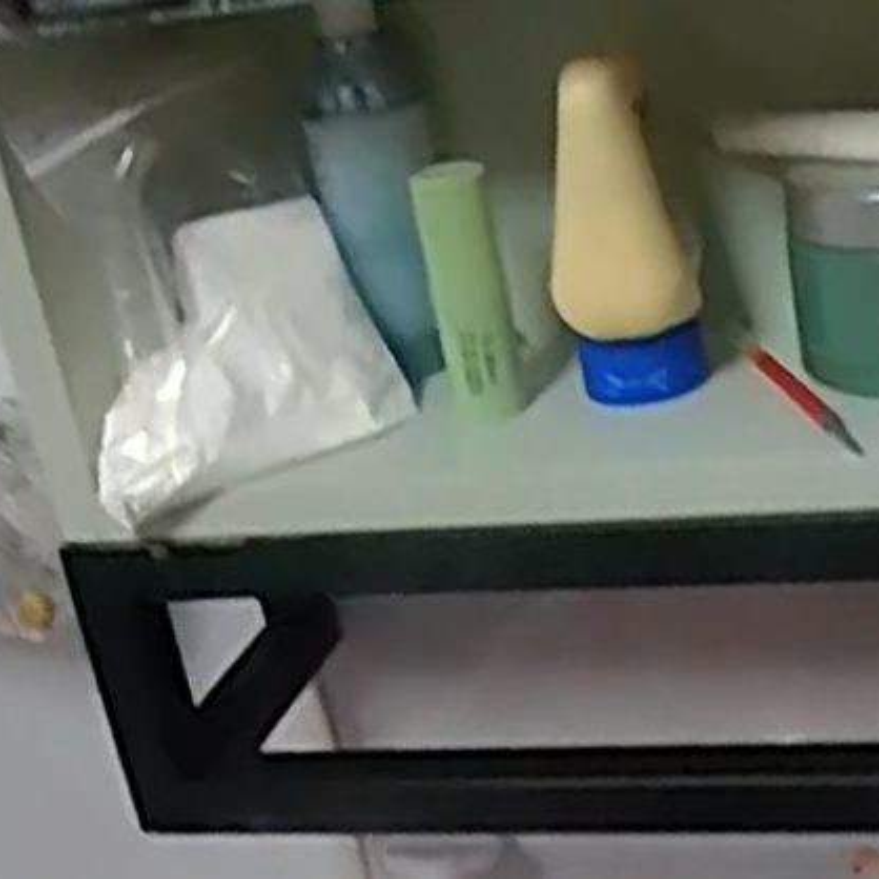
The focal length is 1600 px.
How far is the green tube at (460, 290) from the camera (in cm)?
46.0
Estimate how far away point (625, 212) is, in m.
0.43
